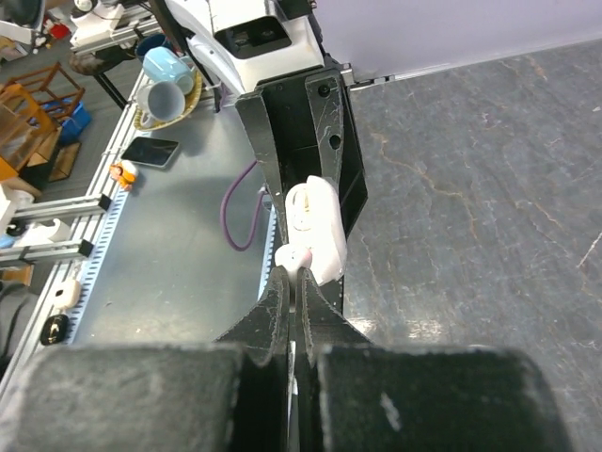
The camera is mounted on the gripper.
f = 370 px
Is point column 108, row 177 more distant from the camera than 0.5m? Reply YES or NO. YES
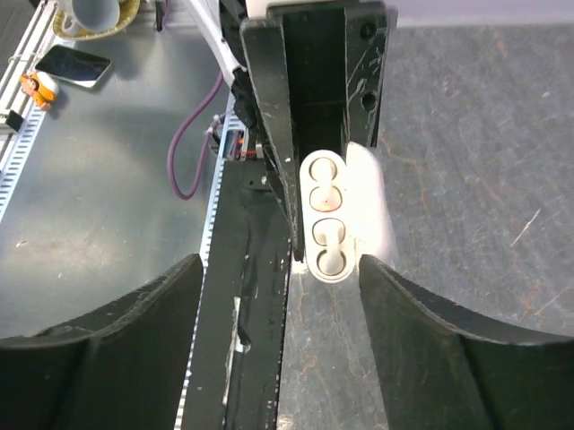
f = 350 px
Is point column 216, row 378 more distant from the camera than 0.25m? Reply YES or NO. YES
